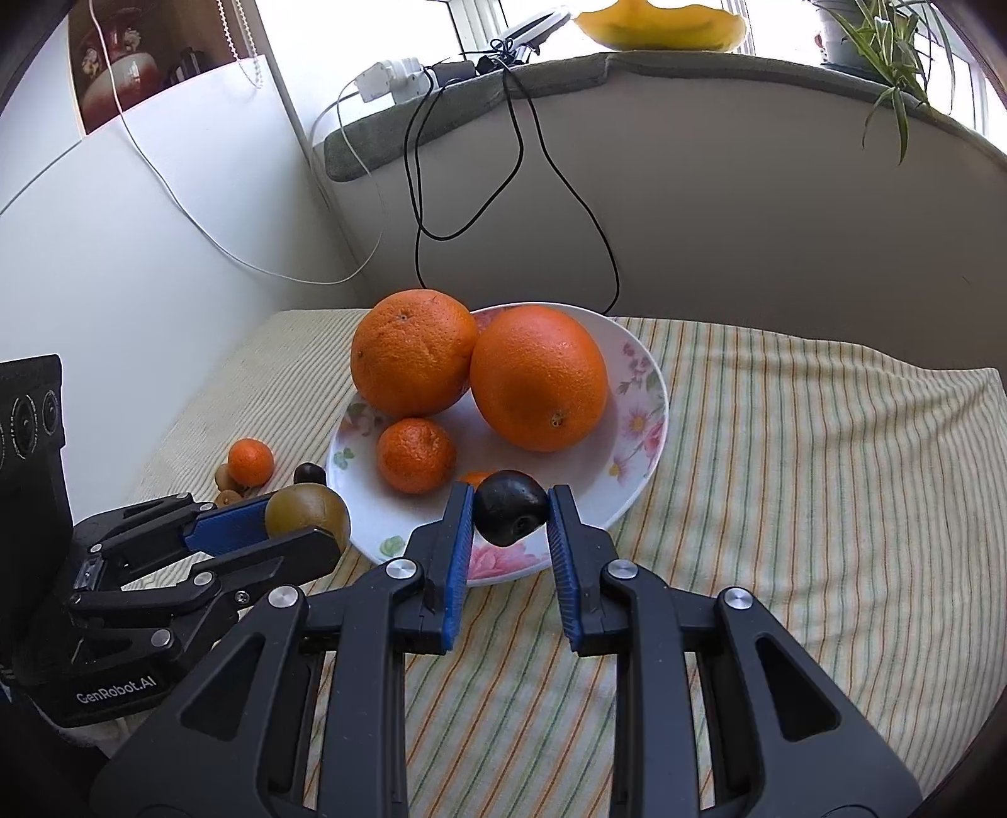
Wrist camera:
Could you estimate how far the striped cloth near [771, 452] is from the camera in millimetres? Roughly is fine. Don't use digits. One hundred sixty-three millimetres.
What's the depth of the plate near [610, 467] in this frame in millimetres? Roughly is fine. Don't use digits. One hundred sixty-two millimetres.
Find the true width of the large orange near [540, 379]. In millimetres, please. Roughly is fine. Don't use digits. Sixty-eight millimetres.
How far into the scene is the yellow-green fruit near [295, 506], counting from the camera in millimetres? Roughly is fine. Don't use digits. One hundred eighteen millimetres.
